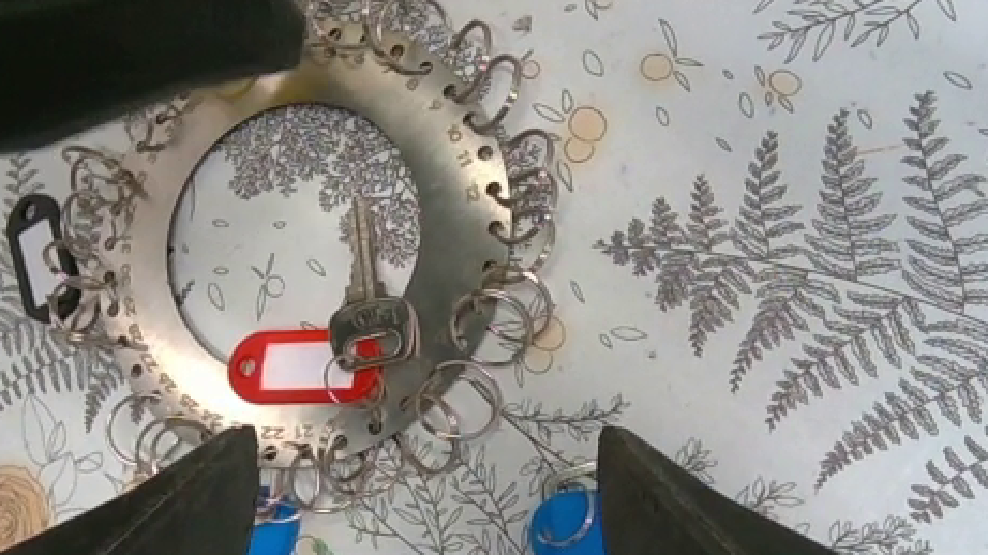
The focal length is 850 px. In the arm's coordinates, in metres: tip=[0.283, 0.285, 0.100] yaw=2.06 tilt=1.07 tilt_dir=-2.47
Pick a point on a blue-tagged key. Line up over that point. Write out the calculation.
Blue-tagged key: at (566, 528)
Where the gripper would land: (528, 461)
Gap right in the picture ≈ 0.011 m
Gap up in the picture ≈ -0.017 m
Picture right, in the arm's axes = (cos(yaw), sin(yaw)) = (cos(2.06), sin(2.06)) = (-0.470, 0.883)
Picture up, in the arm's axes = (-sin(yaw), cos(yaw)) = (-0.883, -0.470)
Move = gap right · picture right + gap up · picture up = 0.011 · (-0.470, 0.883) + (-0.017) · (-0.883, -0.470) = (0.010, 0.018) m
Goal = tip + move = (0.283, 0.285) + (0.010, 0.018) = (0.293, 0.303) m
Distance to move = √(0.010² + 0.018²) = 0.021 m
Lined up before the move (within 0.02 m)? 0.021 ≥ 0.02, so no
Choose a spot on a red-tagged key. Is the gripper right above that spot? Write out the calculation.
Red-tagged key: at (281, 367)
Where the gripper would land: (528, 461)
Gap right in the picture ≈ -0.074 m
Gap up in the picture ≈ 0.028 m
Picture right, in the arm's axes = (cos(yaw), sin(yaw)) = (cos(2.06), sin(2.06)) = (-0.470, 0.883)
Picture up, in the arm's axes = (-sin(yaw), cos(yaw)) = (-0.883, -0.470)
Move = gap right · picture right + gap up · picture up = -0.074 · (-0.470, 0.883) + 0.028 · (-0.883, -0.470) = (0.010, -0.079) m
Goal = tip + move = (0.283, 0.285) + (0.010, -0.079) = (0.293, 0.206) m
Distance to move = √(0.010² + (-0.079)²) = 0.080 m
Lined up (within 0.02 m)? 0.080 ≥ 0.02, so no
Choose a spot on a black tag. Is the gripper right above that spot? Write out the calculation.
Black tag: at (33, 223)
Where the gripper would land: (528, 461)
Gap right in the picture ≈ -0.173 m
Gap up in the picture ≈ 0.083 m
Picture right, in the arm's axes = (cos(yaw), sin(yaw)) = (cos(2.06), sin(2.06)) = (-0.470, 0.883)
Picture up, in the arm's axes = (-sin(yaw), cos(yaw)) = (-0.883, -0.470)
Move = gap right · picture right + gap up · picture up = -0.173 · (-0.470, 0.883) + 0.083 · (-0.883, -0.470) = (0.008, -0.192) m
Goal = tip + move = (0.283, 0.285) + (0.008, -0.192) = (0.291, 0.093) m
Distance to move = √(0.008² + (-0.192)²) = 0.192 m
Lined up (within 0.02 m)? 0.192 ≥ 0.02, so no
